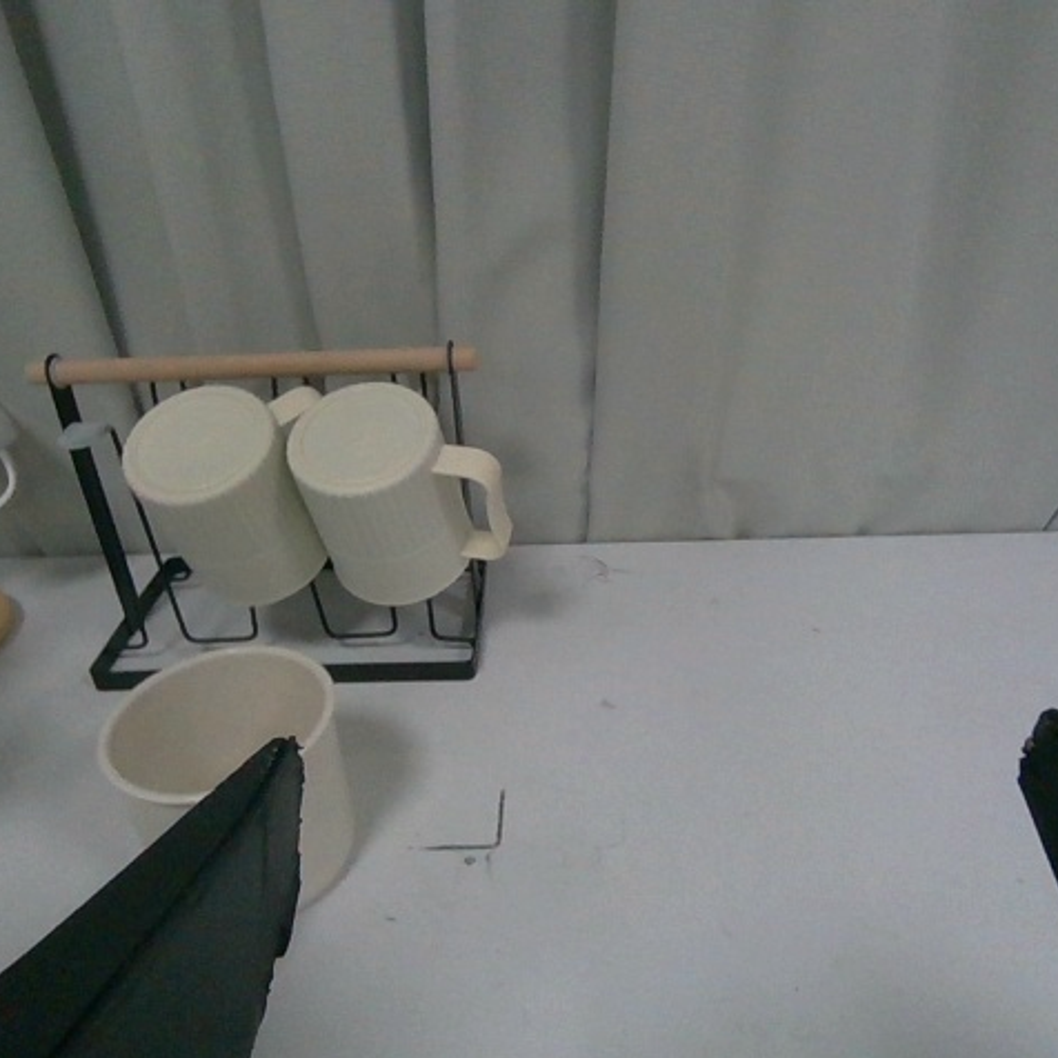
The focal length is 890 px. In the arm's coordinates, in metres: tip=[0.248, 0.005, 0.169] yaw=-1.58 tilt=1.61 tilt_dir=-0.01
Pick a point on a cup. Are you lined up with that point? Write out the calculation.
Cup: pixel (378, 472)
Spot straight below the gripper: below the picture
Error right in the picture ≈ -0.095 m
Error up in the picture ≈ 0.308 m
Picture right, in the arm's axes = (cos(yaw), sin(yaw)) = (cos(-1.58), sin(-1.58)) = (-0.009, -1.000)
Picture up, in the arm's axes = (-sin(yaw), cos(yaw)) = (1.000, -0.009)
Move = error right × picture right + error up × picture up = -0.095 × (-0.009, -1.000) + 0.308 × (1.000, -0.009) = (0.309, 0.092) m
New position = tip + move = (0.248, 0.005) + (0.309, 0.092) = (0.557, 0.097) m
Length of the move = √(0.309² + 0.092²) = 0.322 m
Lined up (within 0.02 m)? 0.322 ≥ 0.02, so no
